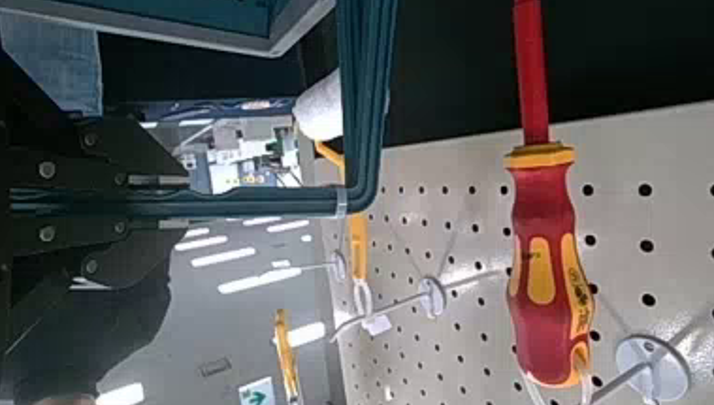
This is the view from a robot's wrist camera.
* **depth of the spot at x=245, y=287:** 149.1 inches
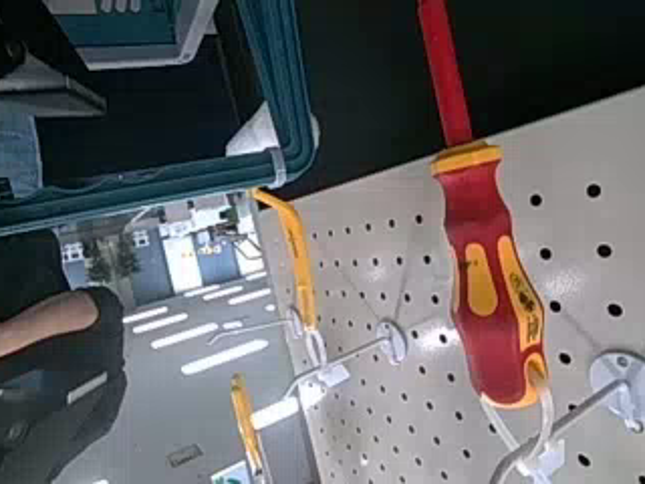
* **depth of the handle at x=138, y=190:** 6.4 inches
